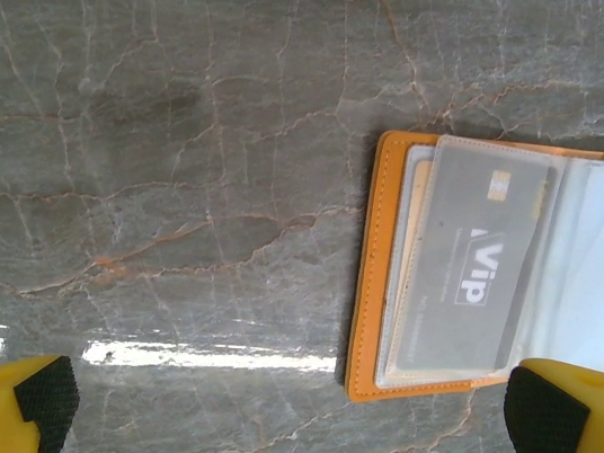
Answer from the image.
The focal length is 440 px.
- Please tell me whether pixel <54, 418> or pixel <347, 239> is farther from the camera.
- Pixel <347, 239>.
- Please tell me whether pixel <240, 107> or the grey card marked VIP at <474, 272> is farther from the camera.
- The grey card marked VIP at <474, 272>.
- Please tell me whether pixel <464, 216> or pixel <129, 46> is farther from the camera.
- Pixel <464, 216>.
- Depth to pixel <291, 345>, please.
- Approx. 6.6 inches.
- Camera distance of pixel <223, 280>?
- Approx. 6.0 inches.
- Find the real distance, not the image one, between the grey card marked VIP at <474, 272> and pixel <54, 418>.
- Approx. 5.8 inches.
